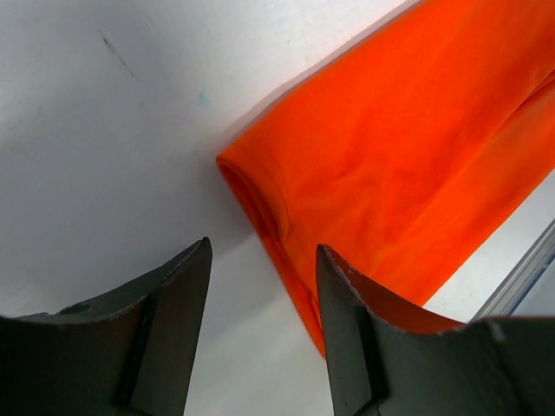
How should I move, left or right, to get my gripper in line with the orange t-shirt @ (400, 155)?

right

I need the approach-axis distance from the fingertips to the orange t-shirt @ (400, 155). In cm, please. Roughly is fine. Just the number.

7

